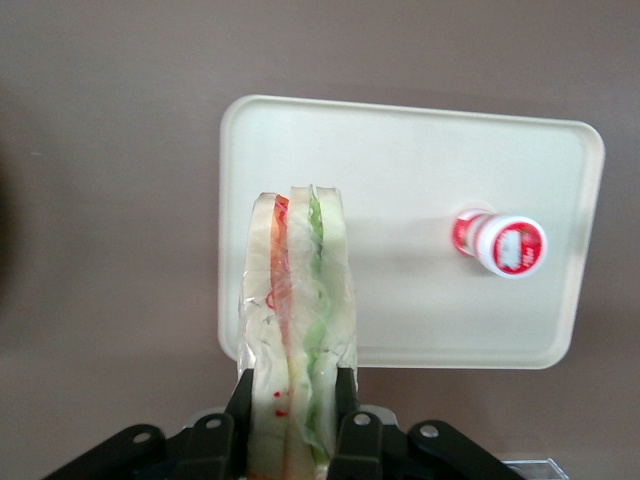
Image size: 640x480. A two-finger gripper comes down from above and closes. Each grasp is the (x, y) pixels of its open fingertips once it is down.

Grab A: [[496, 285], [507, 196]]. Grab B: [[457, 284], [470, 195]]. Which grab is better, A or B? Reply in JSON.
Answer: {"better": "A", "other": "slips"}

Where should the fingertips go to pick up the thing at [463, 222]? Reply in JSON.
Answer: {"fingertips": [[483, 280], [513, 202]]}

